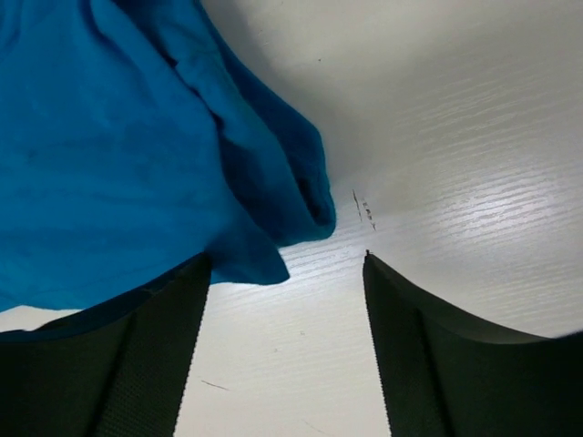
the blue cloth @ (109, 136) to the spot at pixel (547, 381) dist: 16.2 cm
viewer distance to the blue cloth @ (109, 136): 14.9 cm
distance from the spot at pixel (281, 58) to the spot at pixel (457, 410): 13.5 cm
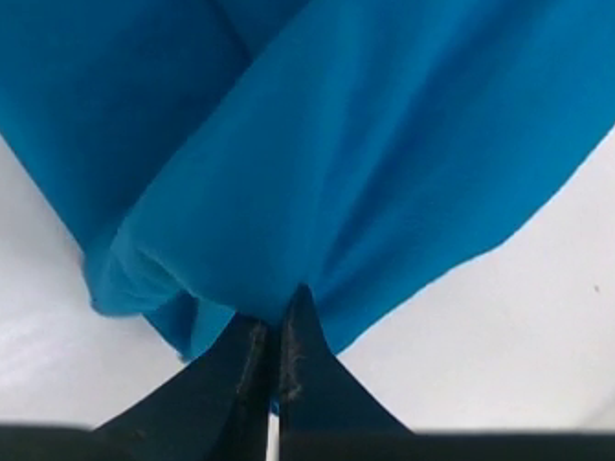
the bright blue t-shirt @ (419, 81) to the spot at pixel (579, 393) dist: 35.5 cm
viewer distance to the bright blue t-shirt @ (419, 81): 14.7 cm
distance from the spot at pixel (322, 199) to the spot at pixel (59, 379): 16.5 cm
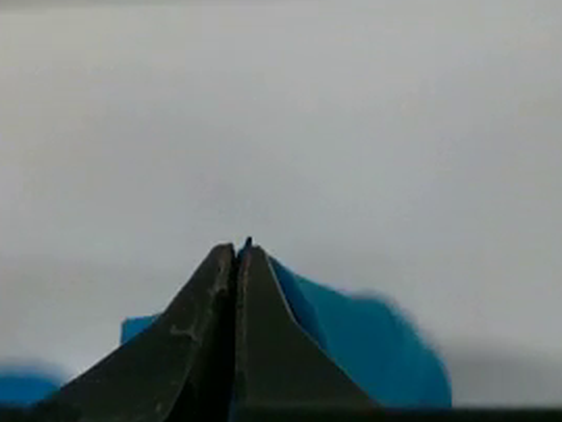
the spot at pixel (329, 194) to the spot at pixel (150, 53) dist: 18.7 cm
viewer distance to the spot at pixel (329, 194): 56.1 cm
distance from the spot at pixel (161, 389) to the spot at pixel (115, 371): 0.8 cm
